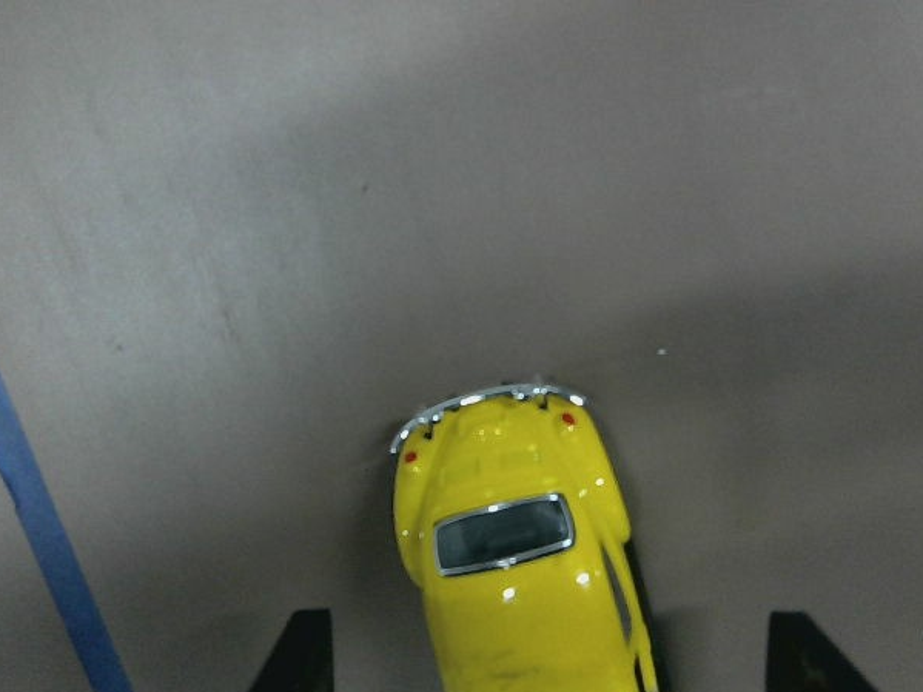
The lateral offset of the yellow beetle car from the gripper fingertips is 8 millimeters to the left.
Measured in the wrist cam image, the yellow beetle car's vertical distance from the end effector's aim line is 32 millimeters up.
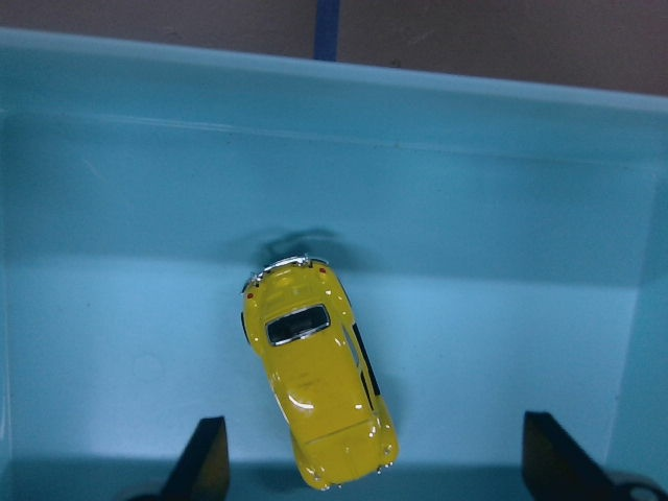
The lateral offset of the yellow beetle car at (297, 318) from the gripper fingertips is 28 millimeters to the left.
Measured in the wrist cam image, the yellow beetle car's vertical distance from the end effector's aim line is 28 millimeters up.
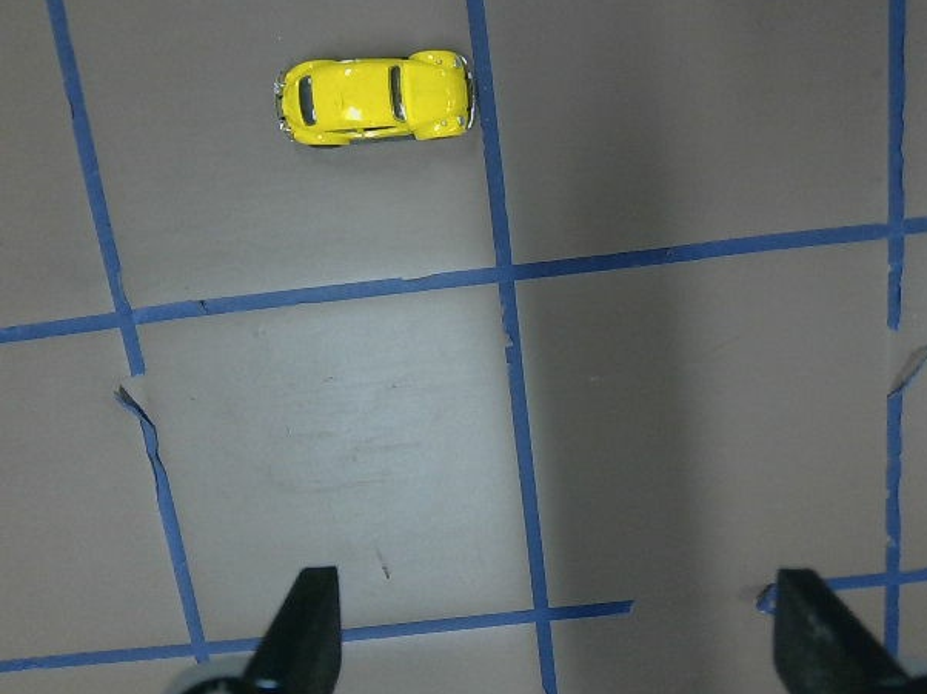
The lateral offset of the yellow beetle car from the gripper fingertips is 104 millimeters to the left.
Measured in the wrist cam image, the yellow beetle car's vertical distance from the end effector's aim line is 158 millimeters up.
